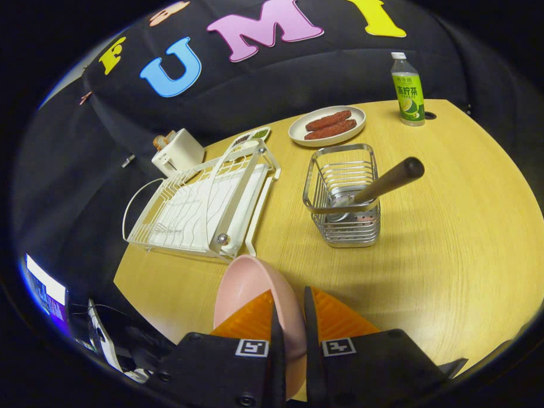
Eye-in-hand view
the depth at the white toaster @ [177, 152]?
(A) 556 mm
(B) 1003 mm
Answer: (A) 556 mm
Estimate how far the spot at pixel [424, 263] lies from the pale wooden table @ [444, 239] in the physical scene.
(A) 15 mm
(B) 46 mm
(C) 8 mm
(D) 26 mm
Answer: (B) 46 mm
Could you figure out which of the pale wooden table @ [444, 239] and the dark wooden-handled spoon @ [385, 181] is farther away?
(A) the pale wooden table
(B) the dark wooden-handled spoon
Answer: (A) the pale wooden table
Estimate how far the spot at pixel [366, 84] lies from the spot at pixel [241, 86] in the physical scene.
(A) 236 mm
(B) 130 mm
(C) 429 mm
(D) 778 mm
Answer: (C) 429 mm
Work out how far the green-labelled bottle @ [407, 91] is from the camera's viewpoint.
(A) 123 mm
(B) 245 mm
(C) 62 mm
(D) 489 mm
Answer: (B) 245 mm
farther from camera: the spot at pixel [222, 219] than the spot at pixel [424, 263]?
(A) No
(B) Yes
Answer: (B) Yes
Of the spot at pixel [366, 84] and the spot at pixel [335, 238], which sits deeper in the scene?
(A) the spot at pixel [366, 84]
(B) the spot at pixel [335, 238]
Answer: (A) the spot at pixel [366, 84]
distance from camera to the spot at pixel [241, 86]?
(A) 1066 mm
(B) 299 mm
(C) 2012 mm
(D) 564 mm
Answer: (D) 564 mm
